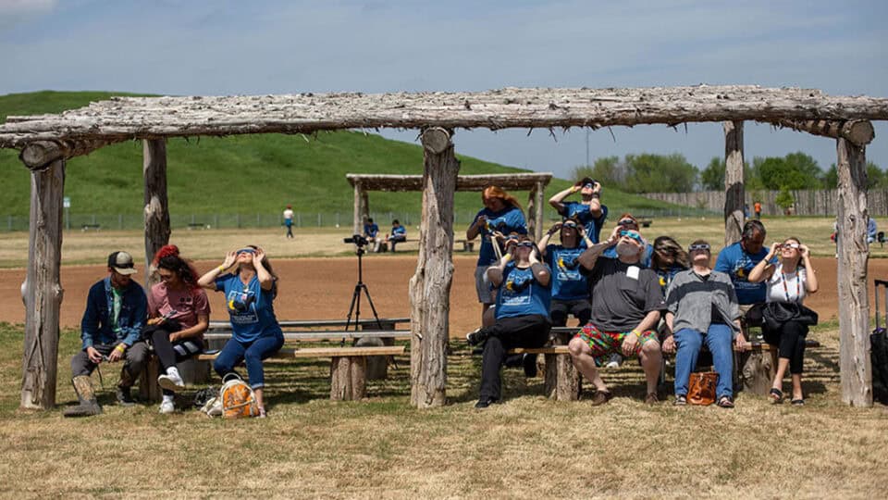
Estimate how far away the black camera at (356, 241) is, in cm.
1155.5
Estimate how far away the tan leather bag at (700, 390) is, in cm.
943.0
